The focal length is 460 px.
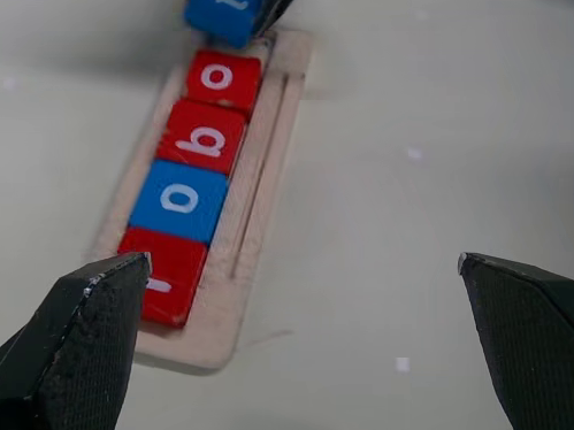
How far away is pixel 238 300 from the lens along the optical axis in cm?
15.9

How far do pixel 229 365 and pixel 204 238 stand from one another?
0.148 feet

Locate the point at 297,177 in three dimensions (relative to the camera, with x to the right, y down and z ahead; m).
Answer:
(0.004, -0.015, 0.188)

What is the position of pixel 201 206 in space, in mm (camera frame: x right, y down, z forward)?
(-32, -3, 169)

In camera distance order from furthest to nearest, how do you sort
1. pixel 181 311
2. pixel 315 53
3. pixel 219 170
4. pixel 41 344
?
pixel 315 53 > pixel 219 170 > pixel 181 311 > pixel 41 344

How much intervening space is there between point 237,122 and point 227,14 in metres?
0.051

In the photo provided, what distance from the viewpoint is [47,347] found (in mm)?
60

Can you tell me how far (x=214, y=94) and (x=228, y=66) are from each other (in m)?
0.018

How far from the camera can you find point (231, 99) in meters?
0.194

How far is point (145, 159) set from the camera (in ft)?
0.593

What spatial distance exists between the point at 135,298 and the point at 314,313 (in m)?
0.083

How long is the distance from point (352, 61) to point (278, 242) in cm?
10.3

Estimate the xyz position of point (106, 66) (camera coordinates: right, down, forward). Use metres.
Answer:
(-0.081, -0.067, 0.202)

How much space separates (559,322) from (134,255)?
0.257ft

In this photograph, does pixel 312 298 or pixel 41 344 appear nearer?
pixel 41 344

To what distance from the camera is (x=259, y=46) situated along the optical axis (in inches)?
8.53

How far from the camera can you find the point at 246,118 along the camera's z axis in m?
0.195

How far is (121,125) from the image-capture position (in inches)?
7.45

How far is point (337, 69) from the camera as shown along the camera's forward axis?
21.9 centimetres

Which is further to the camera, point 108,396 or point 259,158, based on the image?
point 259,158

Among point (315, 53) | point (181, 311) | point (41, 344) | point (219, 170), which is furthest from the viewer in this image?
point (315, 53)

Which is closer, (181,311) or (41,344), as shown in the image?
(41,344)

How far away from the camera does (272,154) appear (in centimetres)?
19.0
